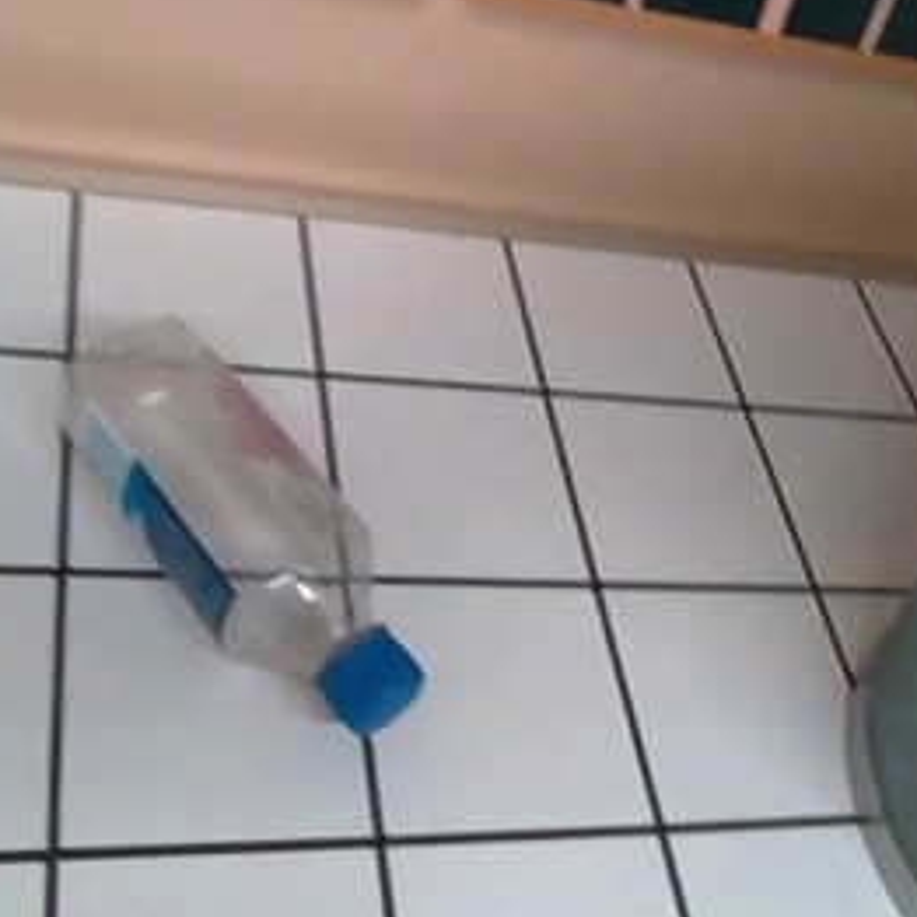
Q: Held at the same distance in front of a wrist camera, which would block more of the view, the bottle at (253, 537) or the blue cap at (369, 684)?
A: the bottle
Q: If the bottle at (253, 537) were slid sideways to the farther side edge of the photo, which edge would it reach, right or left?
A: right
Q: Claim one: the blue cap at (369, 684) is bigger than the bottle at (253, 537). Claim two: the bottle at (253, 537) is bigger than the blue cap at (369, 684). Which claim is true, claim two or claim one?
A: claim two
Q: In top-left-origin pixel coordinates, would checking whether the y of the bottle at (253, 537) exceeds the y of the blue cap at (369, 684) return true?
A: no
